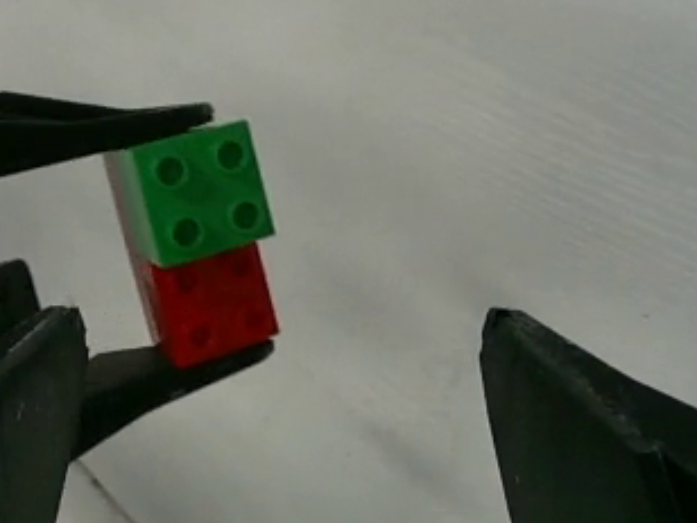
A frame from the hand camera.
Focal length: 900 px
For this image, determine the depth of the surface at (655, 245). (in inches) 12.9 in
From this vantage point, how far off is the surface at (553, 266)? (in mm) 350 mm
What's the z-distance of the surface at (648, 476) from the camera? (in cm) 8.3 cm
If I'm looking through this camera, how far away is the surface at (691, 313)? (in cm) 32.2 cm
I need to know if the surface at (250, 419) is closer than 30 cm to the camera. no
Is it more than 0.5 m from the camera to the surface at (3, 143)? no
